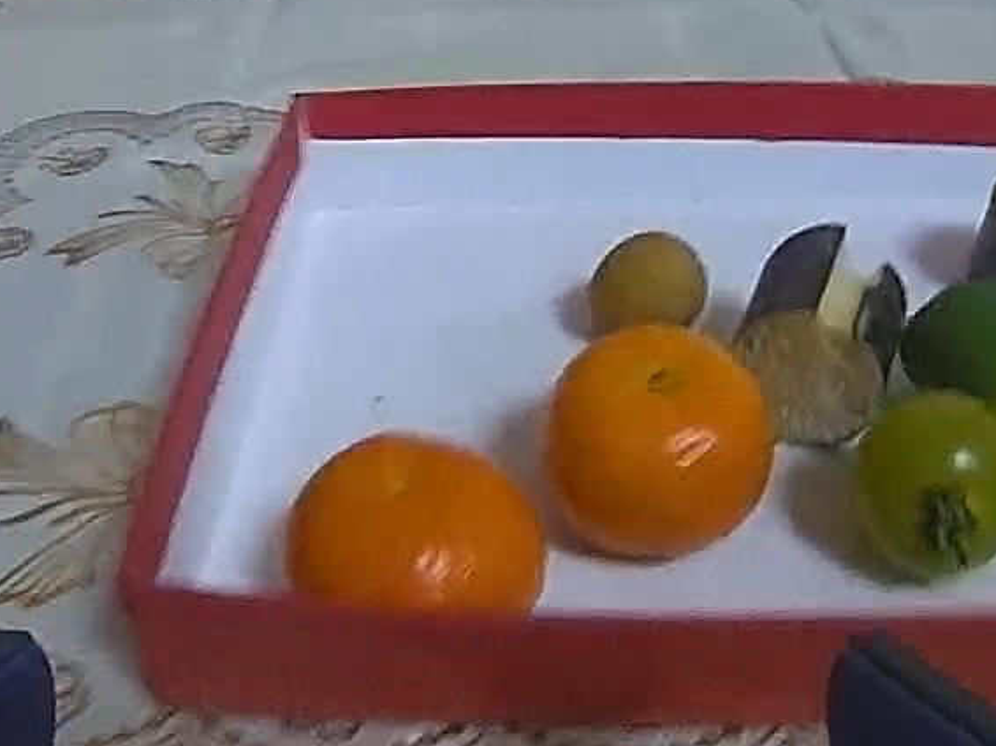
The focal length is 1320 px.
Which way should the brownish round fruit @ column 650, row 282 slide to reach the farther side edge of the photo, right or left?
left
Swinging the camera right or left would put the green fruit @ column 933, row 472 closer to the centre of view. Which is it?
right
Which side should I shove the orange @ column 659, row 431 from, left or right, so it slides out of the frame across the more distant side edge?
right
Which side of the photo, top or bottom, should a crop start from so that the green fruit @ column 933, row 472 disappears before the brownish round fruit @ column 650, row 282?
bottom
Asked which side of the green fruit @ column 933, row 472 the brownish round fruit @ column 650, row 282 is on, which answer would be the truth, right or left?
left
